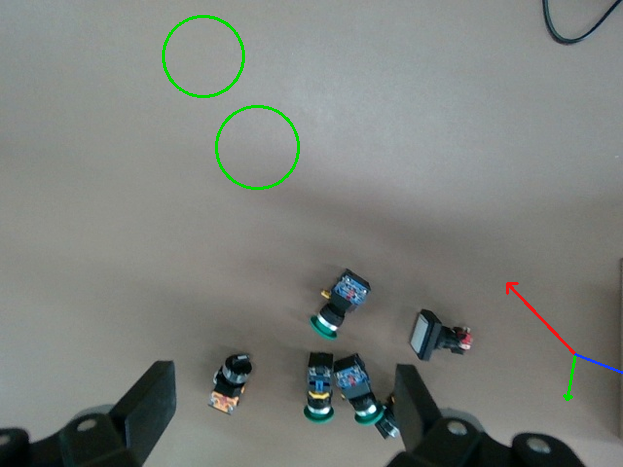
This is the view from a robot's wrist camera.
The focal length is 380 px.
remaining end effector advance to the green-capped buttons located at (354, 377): 269 mm.
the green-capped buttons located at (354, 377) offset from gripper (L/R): Right 62 mm.
